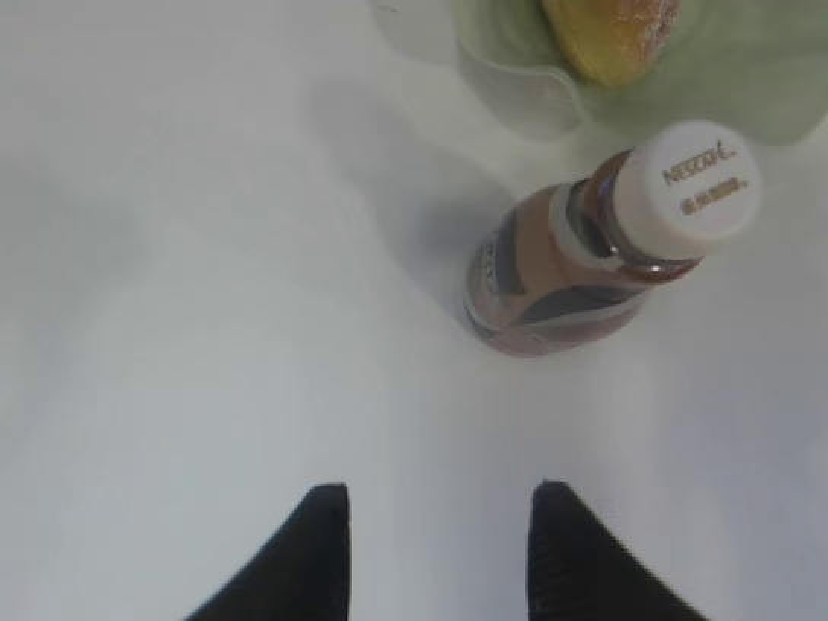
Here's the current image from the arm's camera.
### Say how the jaws should travel, in their own frame, to arrive at the bread located at (609, 23). Say it as you would aloud.
Seven centimetres right, then eight centimetres up, then twenty-three centimetres forward

### the move, not forward, that aims the claw at the coffee located at (579, 274)? Say it as you would aloud.
Four centimetres right, then one centimetre up

### how far is the coffee located at (579, 274) in front of gripper along the direction its pointing
Say it as you would aloud.
Twelve centimetres

